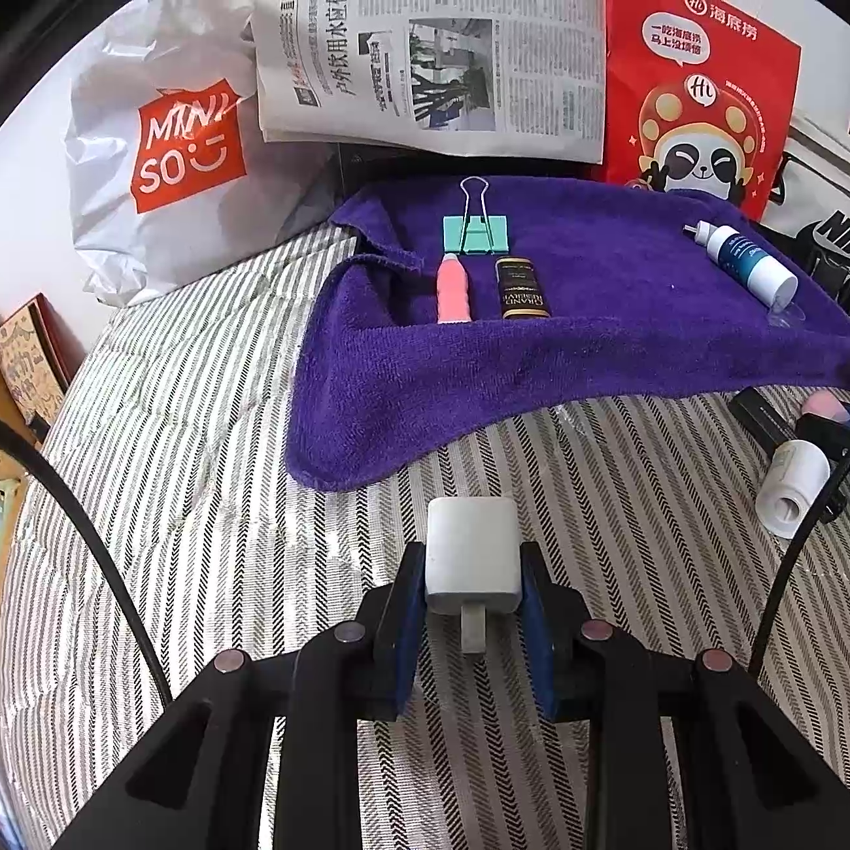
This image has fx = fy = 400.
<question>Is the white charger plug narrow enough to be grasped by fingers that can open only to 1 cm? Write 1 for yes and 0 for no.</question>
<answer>0</answer>
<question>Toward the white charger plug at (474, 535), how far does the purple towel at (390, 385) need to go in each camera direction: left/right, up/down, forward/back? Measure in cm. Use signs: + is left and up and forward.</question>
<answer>(-2.9, -4.6, -3.0)</answer>
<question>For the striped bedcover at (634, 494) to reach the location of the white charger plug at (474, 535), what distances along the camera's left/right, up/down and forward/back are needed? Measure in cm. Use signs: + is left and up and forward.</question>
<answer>(6.1, -0.7, -3.6)</answer>
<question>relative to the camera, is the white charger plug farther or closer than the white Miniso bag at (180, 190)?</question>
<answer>closer</answer>
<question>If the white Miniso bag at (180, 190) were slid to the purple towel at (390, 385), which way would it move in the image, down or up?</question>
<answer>down</answer>
